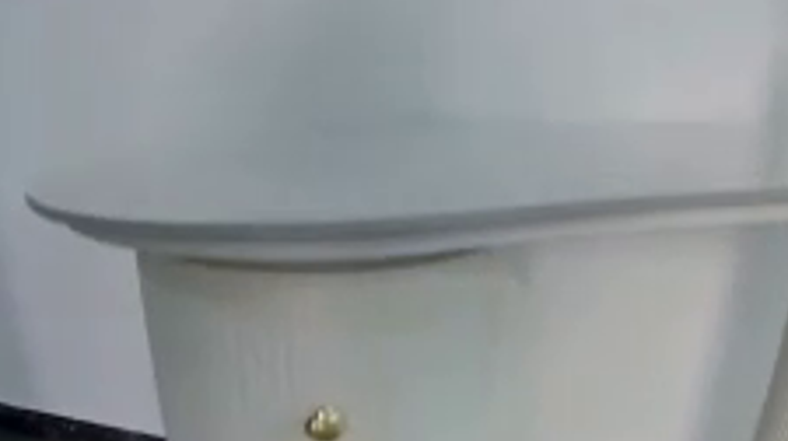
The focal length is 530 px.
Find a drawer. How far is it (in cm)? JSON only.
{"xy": [323, 397], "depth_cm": 36.3}
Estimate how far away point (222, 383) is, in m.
0.39
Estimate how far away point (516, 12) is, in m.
0.79
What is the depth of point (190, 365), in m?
0.40
